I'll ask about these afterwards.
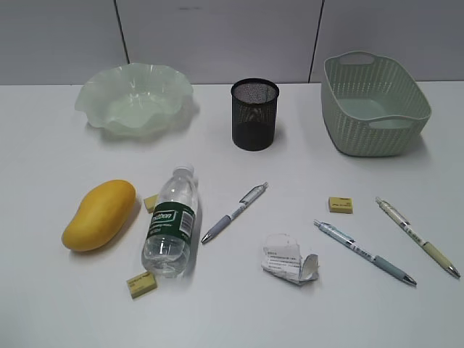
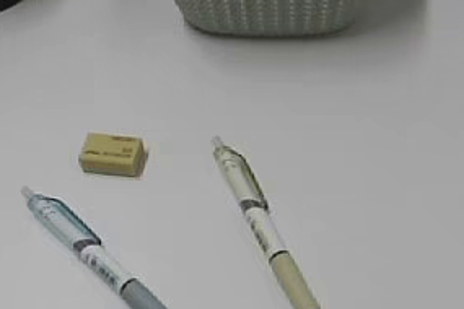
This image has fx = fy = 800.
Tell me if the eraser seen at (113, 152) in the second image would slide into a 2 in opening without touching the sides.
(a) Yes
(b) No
a
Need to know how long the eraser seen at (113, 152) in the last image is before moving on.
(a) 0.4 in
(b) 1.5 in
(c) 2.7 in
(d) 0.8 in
b
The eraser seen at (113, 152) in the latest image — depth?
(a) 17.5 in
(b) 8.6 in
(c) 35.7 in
a
